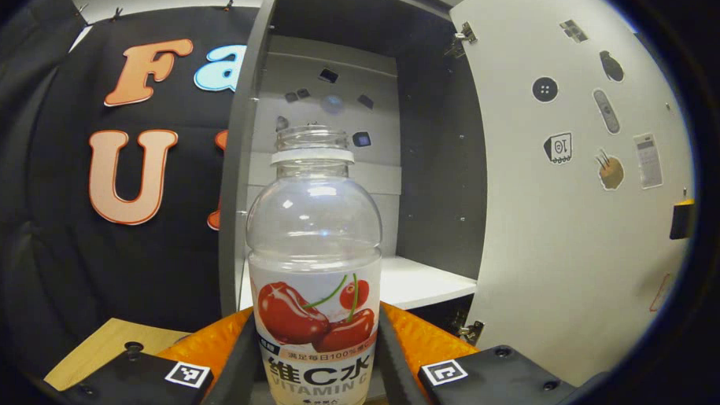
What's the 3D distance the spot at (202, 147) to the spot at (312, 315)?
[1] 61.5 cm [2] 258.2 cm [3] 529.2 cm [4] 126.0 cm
[1] 61.5 cm
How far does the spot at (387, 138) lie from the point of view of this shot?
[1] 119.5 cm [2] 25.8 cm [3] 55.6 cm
[3] 55.6 cm
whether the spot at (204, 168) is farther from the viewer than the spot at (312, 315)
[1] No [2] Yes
[2] Yes
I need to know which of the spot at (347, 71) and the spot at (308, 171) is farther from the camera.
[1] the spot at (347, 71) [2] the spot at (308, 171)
[1] the spot at (347, 71)
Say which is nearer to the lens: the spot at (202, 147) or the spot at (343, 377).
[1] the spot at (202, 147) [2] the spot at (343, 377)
[2] the spot at (343, 377)
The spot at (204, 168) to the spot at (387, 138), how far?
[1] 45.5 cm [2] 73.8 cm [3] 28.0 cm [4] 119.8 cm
[1] 45.5 cm
